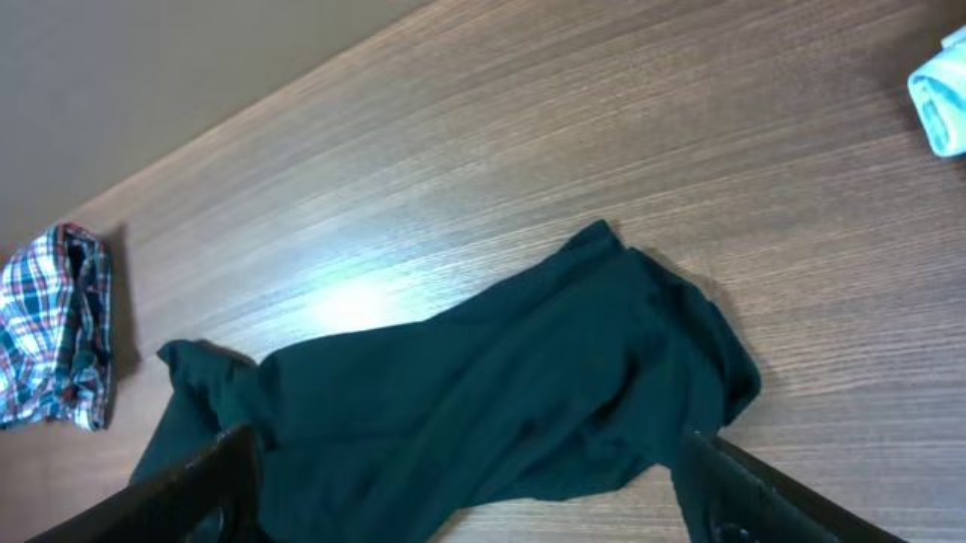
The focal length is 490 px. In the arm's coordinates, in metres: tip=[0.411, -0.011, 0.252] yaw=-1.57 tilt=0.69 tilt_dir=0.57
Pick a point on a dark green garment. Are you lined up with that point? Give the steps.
Dark green garment: pixel (521, 397)
Where the gripper would land, going straight down: (635, 373)
Gap right in the picture: about -0.078 m
Gap up in the picture: about -0.019 m
Picture right, in the arm's axes = (cos(yaw), sin(yaw)) = (cos(-1.57), sin(-1.57)) = (0.001, -1.000)
Picture up, in the arm's axes = (-sin(yaw), cos(yaw)) = (1.000, 0.001)
Move = gap right * picture right + gap up * picture up = -0.078 * (0.001, -1.000) + (-0.019) * (1.000, 0.001) = (-0.019, 0.078) m
Target = tip + move = (0.411, -0.011) + (-0.019, 0.078) = (0.392, 0.067) m
Length of the move = sqrt((-0.019)^2 + 0.078^2) = 0.080 m
Lined up (within 0.02 m)? 0.080 >= 0.02, so no
